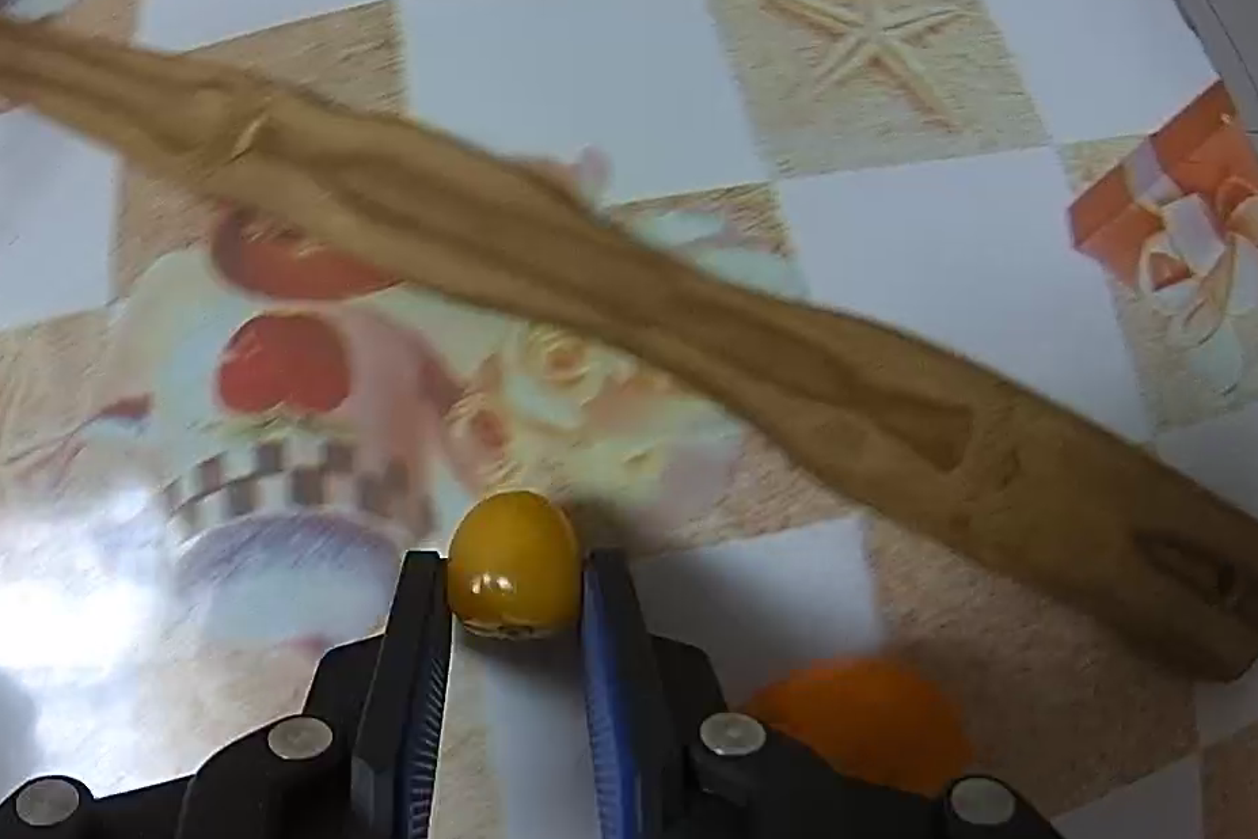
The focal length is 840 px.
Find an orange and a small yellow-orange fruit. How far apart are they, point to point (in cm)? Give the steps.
Orange: at (863, 726), depth ≈ 9.6 cm
Small yellow-orange fruit: at (510, 565), depth ≈ 11.0 cm
Gap across the image ≈ 5.1 cm
Depth gap = 11.0 − 9.6 = 1.4 cm
Straight-line distance = √(gap across the image² + depth gap²) = √(5.1² + 1.4²) = 5.3 cm
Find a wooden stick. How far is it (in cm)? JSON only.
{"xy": [599, 270], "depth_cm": 13.8}
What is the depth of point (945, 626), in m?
0.123
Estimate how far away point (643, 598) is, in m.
0.130
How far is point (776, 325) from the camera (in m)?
0.132
